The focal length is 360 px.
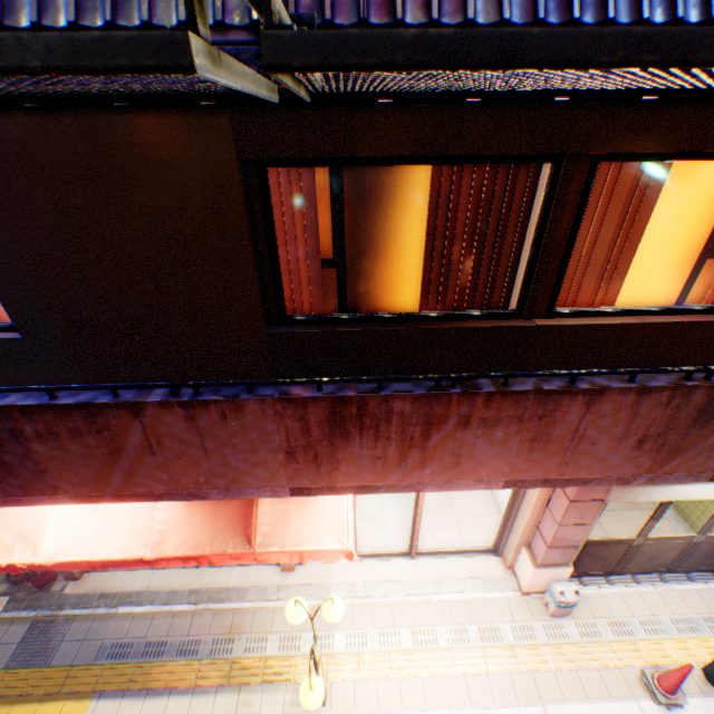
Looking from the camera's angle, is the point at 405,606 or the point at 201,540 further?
the point at 405,606

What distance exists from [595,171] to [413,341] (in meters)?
2.29

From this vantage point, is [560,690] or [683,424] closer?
[683,424]

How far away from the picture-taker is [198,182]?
10.1 feet

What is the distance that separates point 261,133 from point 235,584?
7243mm

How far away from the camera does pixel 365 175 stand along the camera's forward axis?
3.66 m

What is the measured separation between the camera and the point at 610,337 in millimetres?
4066

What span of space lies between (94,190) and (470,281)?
371 centimetres

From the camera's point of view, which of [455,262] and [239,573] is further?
[239,573]

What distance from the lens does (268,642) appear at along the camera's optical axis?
5875mm

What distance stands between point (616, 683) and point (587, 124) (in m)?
7.54

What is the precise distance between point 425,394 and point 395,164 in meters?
2.05

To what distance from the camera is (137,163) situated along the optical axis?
2984mm

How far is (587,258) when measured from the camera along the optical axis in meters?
3.93

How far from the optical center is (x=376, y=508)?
7910 millimetres

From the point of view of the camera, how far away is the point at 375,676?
18.0 feet

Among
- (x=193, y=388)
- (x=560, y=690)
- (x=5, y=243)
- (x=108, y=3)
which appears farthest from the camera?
(x=560, y=690)

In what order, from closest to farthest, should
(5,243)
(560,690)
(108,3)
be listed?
(108,3) → (5,243) → (560,690)

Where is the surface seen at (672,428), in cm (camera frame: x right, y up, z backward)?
(266, -61, -301)

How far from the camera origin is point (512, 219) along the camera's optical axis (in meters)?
3.67

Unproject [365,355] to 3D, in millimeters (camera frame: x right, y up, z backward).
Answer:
(96, 19, -4090)

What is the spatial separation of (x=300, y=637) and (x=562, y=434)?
18.5 feet

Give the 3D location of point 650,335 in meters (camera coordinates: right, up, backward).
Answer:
(3.35, 0.25, -4.07)
